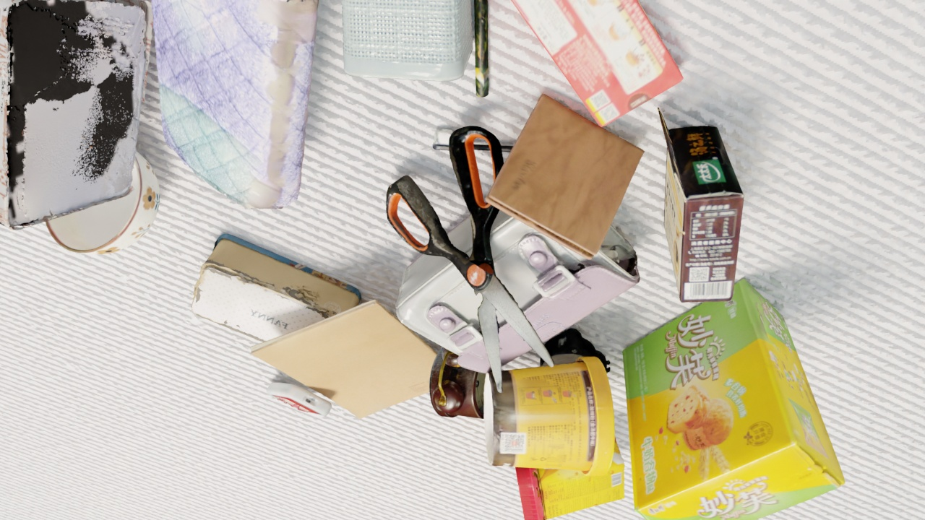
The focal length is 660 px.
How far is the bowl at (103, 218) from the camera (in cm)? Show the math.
Endpoints: (61, 246), (155, 175)
Real size ≈ 11.6 cm
Size in the image = √((155 - 61)² + (246 - 175)²) = 118 px
Distance = focal length × real size / size in the image = 660 × 11.6 / 118 = 64.9 cm
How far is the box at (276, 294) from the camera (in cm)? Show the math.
Endpoints: (214, 244), (359, 303)
Real size ≈ 17.1 cm
Size in the image = √((359 - 214)² + (303 - 244)²) = 157 px
Distance = focal length × real size / size in the image = 660 × 17.1 / 157 = 71.9 cm
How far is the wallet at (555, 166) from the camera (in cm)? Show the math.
Endpoints: (512, 147), (619, 205)
Real size ≈ 10.0 cm
Size in the image = √((619 - 512)² + (205 - 147)²) = 122 px
Distance = focal length × real size / size in the image = 660 × 10.0 / 122 = 54.1 cm
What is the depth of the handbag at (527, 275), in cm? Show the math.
Endpoints: (431, 342), (614, 226)
Real size ≈ 20.9 cm
Size in the image = √((614 - 431)² + (342 - 226)²) = 217 px
Distance = focal length × real size / size in the image = 660 × 20.9 / 217 = 63.6 cm
